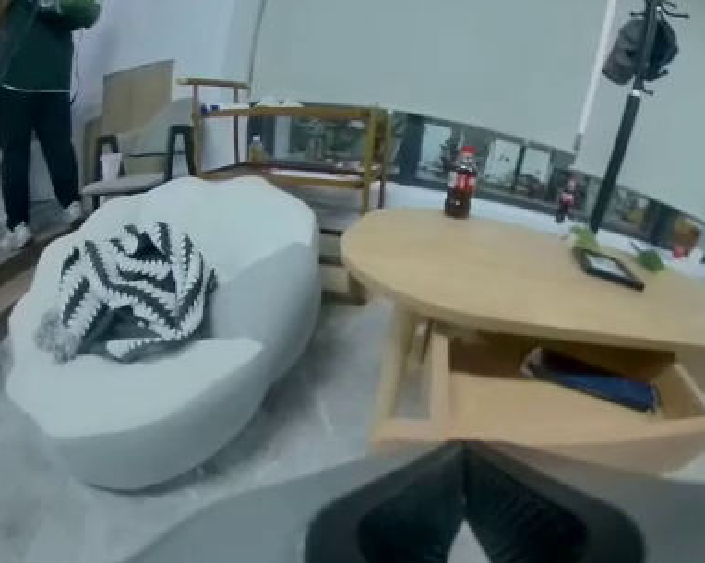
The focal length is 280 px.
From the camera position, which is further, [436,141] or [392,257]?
[436,141]

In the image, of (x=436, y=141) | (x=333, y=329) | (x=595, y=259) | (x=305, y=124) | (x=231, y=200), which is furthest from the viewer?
(x=305, y=124)

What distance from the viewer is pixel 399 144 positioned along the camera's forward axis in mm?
1331

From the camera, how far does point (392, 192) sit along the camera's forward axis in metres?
1.213

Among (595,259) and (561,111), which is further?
(561,111)

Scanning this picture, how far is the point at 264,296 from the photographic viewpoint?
0.547 m

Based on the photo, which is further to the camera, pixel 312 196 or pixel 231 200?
pixel 312 196

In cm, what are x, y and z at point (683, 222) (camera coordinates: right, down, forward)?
(206.0, -45.5, 95.5)

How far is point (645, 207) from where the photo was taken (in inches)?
41.34

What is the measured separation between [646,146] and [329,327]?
5.665 ft

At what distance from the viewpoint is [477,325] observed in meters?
0.227

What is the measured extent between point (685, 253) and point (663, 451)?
2015mm

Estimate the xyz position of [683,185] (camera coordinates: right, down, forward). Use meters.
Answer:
(1.734, -0.604, 0.786)

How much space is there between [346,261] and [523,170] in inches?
54.24

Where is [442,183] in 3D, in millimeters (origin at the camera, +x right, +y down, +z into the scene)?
(442, -521, 1368)

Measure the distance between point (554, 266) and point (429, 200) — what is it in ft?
2.911

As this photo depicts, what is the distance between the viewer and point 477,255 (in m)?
0.361

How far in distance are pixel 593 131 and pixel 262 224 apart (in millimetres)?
1464

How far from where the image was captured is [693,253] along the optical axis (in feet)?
2.729

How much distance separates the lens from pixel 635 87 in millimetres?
488

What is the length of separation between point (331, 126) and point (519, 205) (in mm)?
1116

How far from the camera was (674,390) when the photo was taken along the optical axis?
0.173 meters

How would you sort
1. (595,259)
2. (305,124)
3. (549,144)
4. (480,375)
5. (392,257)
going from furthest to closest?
(305,124)
(549,144)
(595,259)
(392,257)
(480,375)
